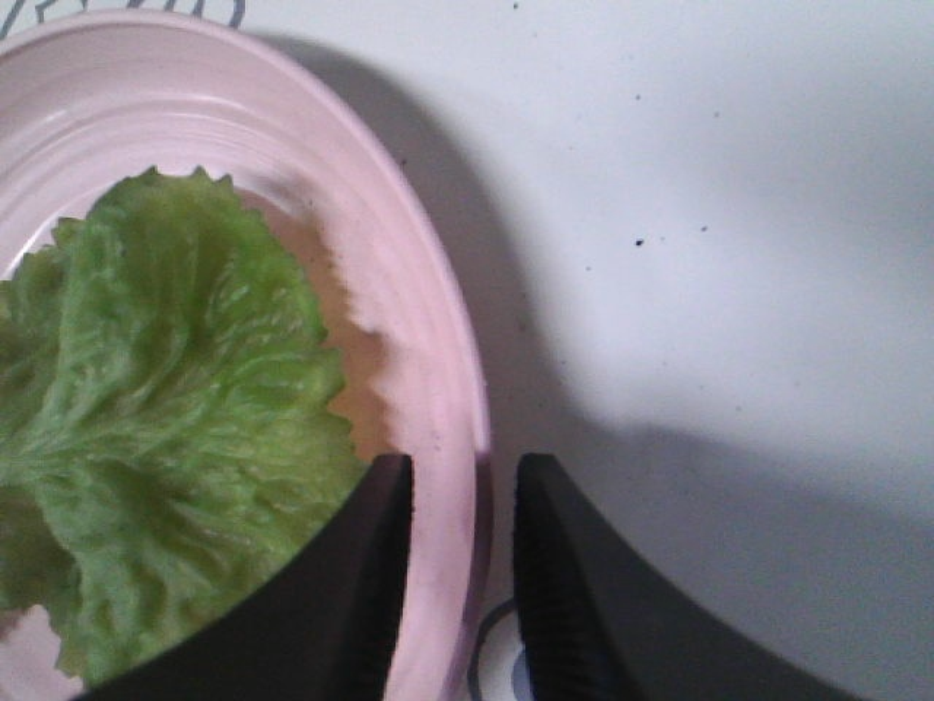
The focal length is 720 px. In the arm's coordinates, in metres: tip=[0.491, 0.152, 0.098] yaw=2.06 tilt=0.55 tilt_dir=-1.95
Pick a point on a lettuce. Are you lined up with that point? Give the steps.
Lettuce: pixel (177, 453)
Spot straight below the gripper: (466, 508)
Gap right in the picture: about -0.065 m
Gap up in the picture: about 0.005 m
Picture right, in the arm's axes = (cos(yaw), sin(yaw)) = (cos(2.06), sin(2.06)) = (-0.470, 0.883)
Picture up, in the arm's axes = (-sin(yaw), cos(yaw)) = (-0.883, -0.470)
Move = gap right * picture right + gap up * picture up = -0.065 * (-0.470, 0.883) + 0.005 * (-0.883, -0.470) = (0.026, -0.060) m
Goal = tip + move = (0.491, 0.152) + (0.026, -0.060) = (0.517, 0.092) m
Length of the move = sqrt(0.026^2 + (-0.060)^2) = 0.065 m
Lined up (within 0.02 m)? 0.065 >= 0.02, so no
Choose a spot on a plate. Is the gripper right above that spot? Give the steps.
Plate: pixel (111, 95)
Spot straight below the gripper: (466, 508)
Gap right in the picture: about -0.100 m
Gap up in the picture: about 0.087 m
Picture right, in the arm's axes = (cos(yaw), sin(yaw)) = (cos(2.06), sin(2.06)) = (-0.470, 0.883)
Picture up, in the arm's axes = (-sin(yaw), cos(yaw)) = (-0.883, -0.470)
Move = gap right * picture right + gap up * picture up = -0.100 * (-0.470, 0.883) + 0.087 * (-0.883, -0.470) = (-0.030, -0.129) m
Goal = tip + move = (0.491, 0.152) + (-0.030, -0.129) = (0.461, 0.023) m
Length of the move = sqrt((-0.030)^2 + (-0.129)^2) = 0.132 m
Lined up (within 0.02 m)? 0.132 >= 0.02, so no
